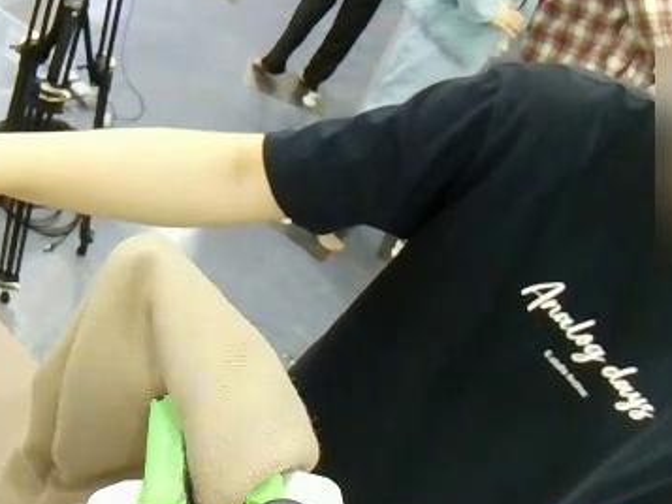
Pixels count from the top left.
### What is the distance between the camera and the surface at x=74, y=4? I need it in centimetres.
Around 129.8 centimetres.

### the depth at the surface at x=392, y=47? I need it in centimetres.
Around 195.4 centimetres.

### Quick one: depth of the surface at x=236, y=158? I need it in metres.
Around 0.559 metres.

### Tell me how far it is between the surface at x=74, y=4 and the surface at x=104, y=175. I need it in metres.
Around 0.973 metres.

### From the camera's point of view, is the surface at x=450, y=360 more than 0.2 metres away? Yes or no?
Yes.

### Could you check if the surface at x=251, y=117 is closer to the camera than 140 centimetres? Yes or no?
No.

